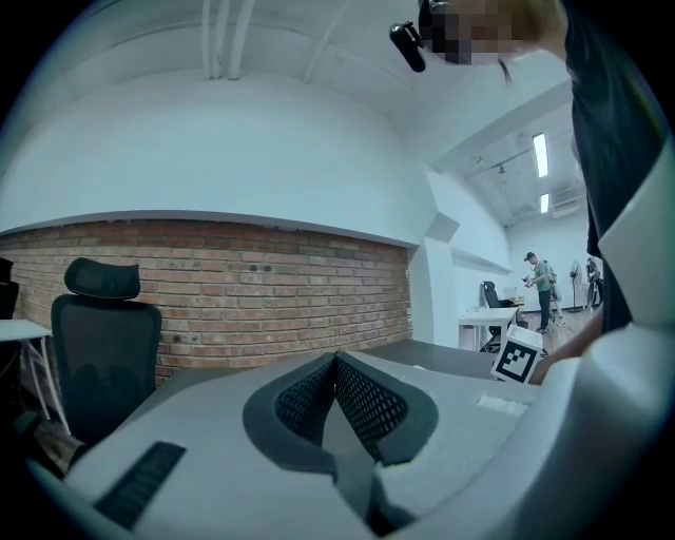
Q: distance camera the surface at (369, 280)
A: 109.0 centimeters
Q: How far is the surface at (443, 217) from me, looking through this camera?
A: 108.3 centimeters
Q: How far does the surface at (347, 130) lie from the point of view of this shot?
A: 108.6 centimeters
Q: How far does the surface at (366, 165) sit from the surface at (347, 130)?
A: 39.7 centimeters
